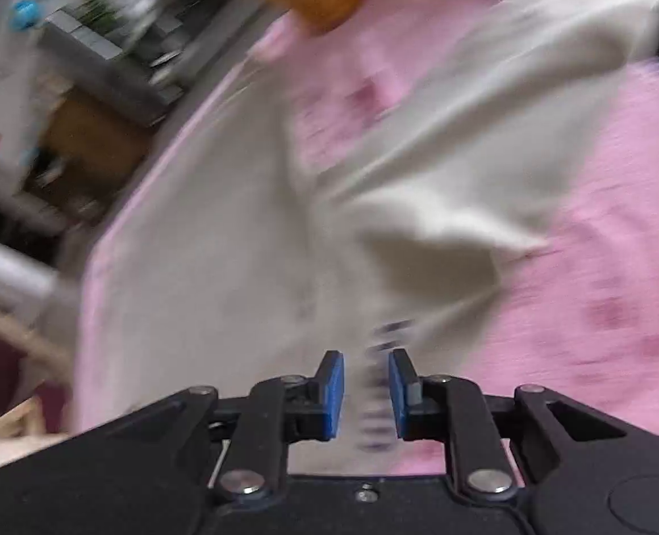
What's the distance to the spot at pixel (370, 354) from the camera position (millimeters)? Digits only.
218
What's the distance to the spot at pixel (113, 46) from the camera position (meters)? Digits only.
1.897
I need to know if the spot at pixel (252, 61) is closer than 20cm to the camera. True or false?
false
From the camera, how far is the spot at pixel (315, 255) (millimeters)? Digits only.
277
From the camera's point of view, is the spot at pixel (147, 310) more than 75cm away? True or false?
false
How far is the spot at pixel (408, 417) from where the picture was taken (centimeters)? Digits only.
9.4
